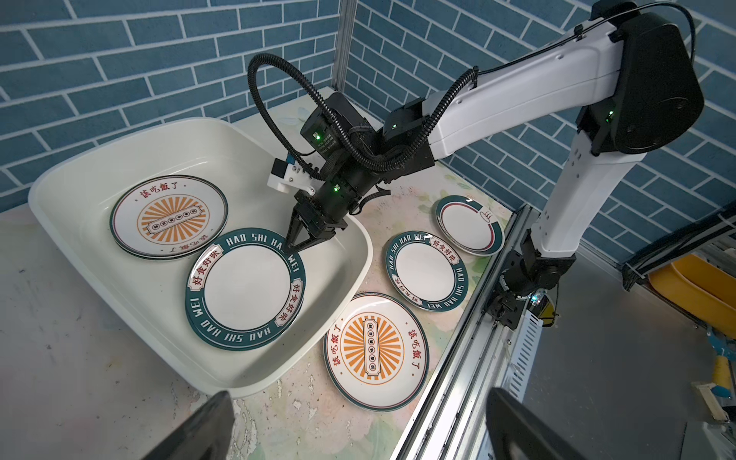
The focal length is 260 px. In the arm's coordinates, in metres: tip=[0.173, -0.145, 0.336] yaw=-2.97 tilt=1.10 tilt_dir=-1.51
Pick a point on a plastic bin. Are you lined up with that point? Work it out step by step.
Plastic bin: pixel (344, 271)
Spot straight below the gripper: (304, 435)
Gap right in the image ≈ 0.047 m
Gap up in the image ≈ 0.240 m
Image right, in the arm's axes = (cos(yaw), sin(yaw)) = (cos(-2.97), sin(-2.97)) = (-0.985, -0.171)
Image up, in the arm's axes = (-sin(yaw), cos(yaw)) = (0.171, -0.985)
Move = gap right × image right + gap up × image up = 0.047 × (-0.985, -0.171) + 0.240 × (0.171, -0.985) = (-0.005, -0.244) m
Goal = tip + move = (0.173, -0.145) + (-0.005, -0.244) = (0.168, -0.389) m
Length of the move = √((-0.005)² + (-0.244)²) = 0.244 m
Lined up (within 0.02 m)? 0.244 ≥ 0.02, so no
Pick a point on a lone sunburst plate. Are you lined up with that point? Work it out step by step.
Lone sunburst plate: pixel (376, 349)
Spot straight below the gripper: (304, 435)
Gap right in the image ≈ 0.108 m
Gap up in the image ≈ 0.111 m
Image right, in the arm's axes = (cos(yaw), sin(yaw)) = (cos(-2.97), sin(-2.97)) = (-0.985, -0.171)
Image up, in the arm's axes = (-sin(yaw), cos(yaw)) = (0.171, -0.985)
Move = gap right × image right + gap up × image up = 0.108 × (-0.985, -0.171) + 0.111 × (0.171, -0.985) = (-0.087, -0.128) m
Goal = tip + move = (0.173, -0.145) + (-0.087, -0.128) = (0.086, -0.273) m
Length of the move = √((-0.087)² + (-0.128)²) = 0.155 m
Lined up (within 0.02 m)? 0.155 ≥ 0.02, so no
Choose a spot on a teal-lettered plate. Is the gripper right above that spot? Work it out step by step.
Teal-lettered plate: pixel (244, 288)
Spot straight below the gripper: (304, 435)
Gap right in the image ≈ -0.120 m
Gap up in the image ≈ 0.188 m
Image right, in the arm's axes = (cos(yaw), sin(yaw)) = (cos(-2.97), sin(-2.97)) = (-0.985, -0.171)
Image up, in the arm's axes = (-sin(yaw), cos(yaw)) = (0.171, -0.985)
Move = gap right × image right + gap up × image up = -0.120 × (-0.985, -0.171) + 0.188 × (0.171, -0.985) = (0.150, -0.165) m
Goal = tip + move = (0.173, -0.145) + (0.150, -0.165) = (0.323, -0.310) m
Length of the move = √(0.150² + (-0.165)²) = 0.223 m
Lined up (within 0.02 m)? 0.223 ≥ 0.02, so no
